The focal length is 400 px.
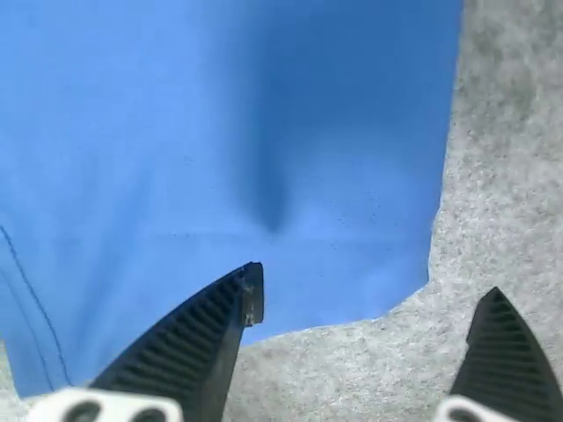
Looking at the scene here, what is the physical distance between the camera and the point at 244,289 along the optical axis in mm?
118

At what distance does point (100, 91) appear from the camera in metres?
0.13

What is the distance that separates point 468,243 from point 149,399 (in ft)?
0.46

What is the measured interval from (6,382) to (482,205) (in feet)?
0.80

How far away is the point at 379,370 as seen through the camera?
0.682 feet

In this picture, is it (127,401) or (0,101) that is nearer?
(127,401)

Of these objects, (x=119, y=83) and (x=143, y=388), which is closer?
(x=143, y=388)

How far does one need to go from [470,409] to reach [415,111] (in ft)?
0.30

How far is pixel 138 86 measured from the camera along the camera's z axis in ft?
0.42

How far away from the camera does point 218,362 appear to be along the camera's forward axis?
0.305ft

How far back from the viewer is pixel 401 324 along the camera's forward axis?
7.56 inches

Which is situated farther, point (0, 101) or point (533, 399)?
point (0, 101)

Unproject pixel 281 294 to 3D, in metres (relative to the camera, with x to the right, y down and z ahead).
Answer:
(-0.004, 0.037, 0.177)

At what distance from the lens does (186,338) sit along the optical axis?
3.73 inches

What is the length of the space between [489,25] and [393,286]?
0.11 m

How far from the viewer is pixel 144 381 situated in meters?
0.08

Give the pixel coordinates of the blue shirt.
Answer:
(220,132)

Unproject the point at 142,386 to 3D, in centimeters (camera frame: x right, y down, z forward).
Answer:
(-3.0, 3.5, 8.0)
